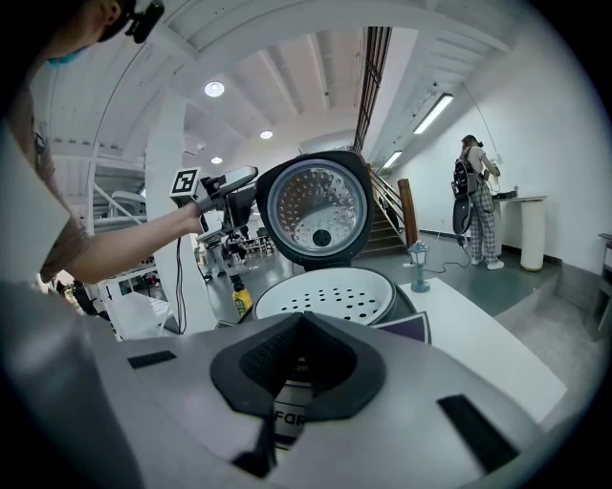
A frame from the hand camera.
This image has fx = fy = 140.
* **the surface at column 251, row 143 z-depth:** 6.41 m
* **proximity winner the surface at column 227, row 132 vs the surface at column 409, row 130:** the surface at column 409, row 130
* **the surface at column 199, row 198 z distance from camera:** 0.22 m
